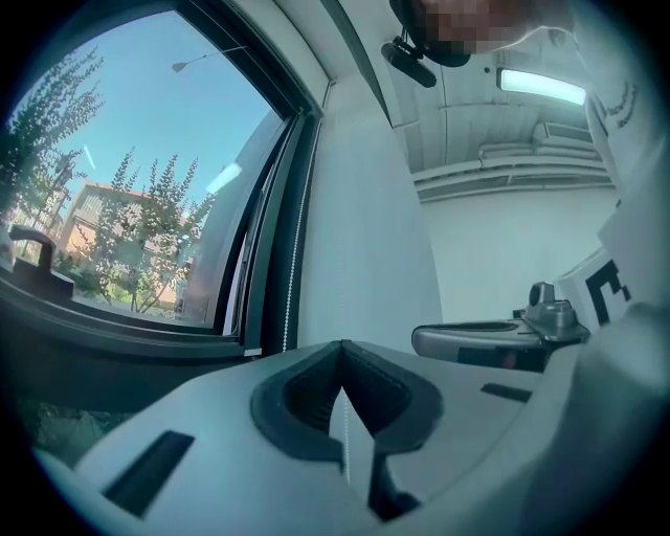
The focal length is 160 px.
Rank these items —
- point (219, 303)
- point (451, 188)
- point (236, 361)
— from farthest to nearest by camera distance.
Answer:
point (451, 188) > point (219, 303) > point (236, 361)

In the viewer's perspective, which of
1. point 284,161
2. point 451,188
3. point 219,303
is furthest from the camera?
point 451,188

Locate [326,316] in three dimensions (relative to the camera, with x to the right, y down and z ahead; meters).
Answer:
(-0.018, 0.082, 0.248)

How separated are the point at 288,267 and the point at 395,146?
0.34 m

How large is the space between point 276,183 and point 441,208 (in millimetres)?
1967

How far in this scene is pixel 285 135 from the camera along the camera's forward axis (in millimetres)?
401

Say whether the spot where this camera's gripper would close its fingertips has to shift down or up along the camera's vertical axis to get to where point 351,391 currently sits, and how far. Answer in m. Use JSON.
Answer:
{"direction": "down", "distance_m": 0.030}

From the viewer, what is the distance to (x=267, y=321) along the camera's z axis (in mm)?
253

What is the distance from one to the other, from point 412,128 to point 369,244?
1.78m

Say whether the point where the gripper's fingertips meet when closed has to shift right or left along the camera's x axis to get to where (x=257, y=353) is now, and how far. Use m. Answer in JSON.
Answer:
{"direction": "left", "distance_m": 0.135}

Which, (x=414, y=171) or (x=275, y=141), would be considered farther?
(x=414, y=171)

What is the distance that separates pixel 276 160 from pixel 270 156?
0.188ft

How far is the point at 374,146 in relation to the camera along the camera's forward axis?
1.030 ft

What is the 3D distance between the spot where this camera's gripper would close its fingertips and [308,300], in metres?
0.17

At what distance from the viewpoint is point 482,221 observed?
1.37m

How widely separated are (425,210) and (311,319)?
197.7 centimetres

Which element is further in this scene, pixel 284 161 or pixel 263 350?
pixel 284 161

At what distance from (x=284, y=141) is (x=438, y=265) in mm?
1647

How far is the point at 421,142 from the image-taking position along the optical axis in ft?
4.34

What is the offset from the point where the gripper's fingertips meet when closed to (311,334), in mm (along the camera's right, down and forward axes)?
(-51, 60, 139)

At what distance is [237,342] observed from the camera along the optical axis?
206mm

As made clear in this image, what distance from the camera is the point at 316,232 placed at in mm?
311

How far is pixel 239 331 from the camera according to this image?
216 millimetres

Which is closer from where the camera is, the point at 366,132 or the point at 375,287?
the point at 375,287

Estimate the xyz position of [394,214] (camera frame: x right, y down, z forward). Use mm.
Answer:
(93, -85, 242)

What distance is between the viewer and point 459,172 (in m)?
1.23

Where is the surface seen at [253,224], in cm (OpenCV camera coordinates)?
(-17.4, -8.8, 30.3)
